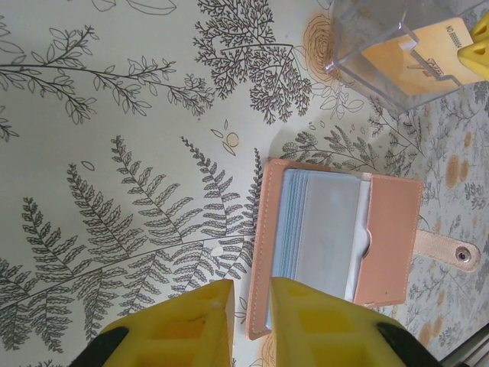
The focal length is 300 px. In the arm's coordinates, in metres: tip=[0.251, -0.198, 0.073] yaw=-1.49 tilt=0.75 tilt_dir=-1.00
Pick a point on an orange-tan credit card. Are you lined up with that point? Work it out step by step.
Orange-tan credit card: at (416, 61)
Spot straight below the gripper: (172, 247)
Offset right in the picture ~ 0.154 m
Offset up in the picture ~ 0.098 m
Picture right, in the arm's axes = (cos(yaw), sin(yaw)) = (cos(-1.49), sin(-1.49)) = (0.081, -0.997)
Picture up, in the arm's axes = (-sin(yaw), cos(yaw)) = (0.997, 0.081)
Move = offset right * picture right + offset up * picture up = 0.154 * (0.081, -0.997) + 0.098 * (0.997, 0.081) = (0.110, -0.146) m
Target = tip + move = (0.251, -0.198) + (0.110, -0.146) = (0.361, -0.344) m
Distance to move = sqrt(0.110**2 + (-0.146)**2) = 0.183 m
Lined up (within 0.02 m)? 0.183 >= 0.02, so no
